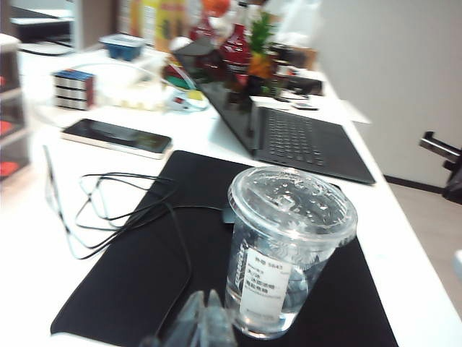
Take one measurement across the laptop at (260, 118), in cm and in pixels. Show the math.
True size ≈ 34.6 cm
Opposite edges: (186, 71), (361, 182)
Size in the image = √((361 - 186)² + (182 - 71)²) = 207 px
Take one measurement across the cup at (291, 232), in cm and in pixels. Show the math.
True size ≈ 13.1 cm
Opposite edges: (289, 327), (293, 168)
Size in the image = √((293 - 289)² + (327 - 168)²) = 159 px
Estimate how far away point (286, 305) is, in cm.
24.9
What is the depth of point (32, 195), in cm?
37.9
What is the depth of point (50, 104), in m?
0.61
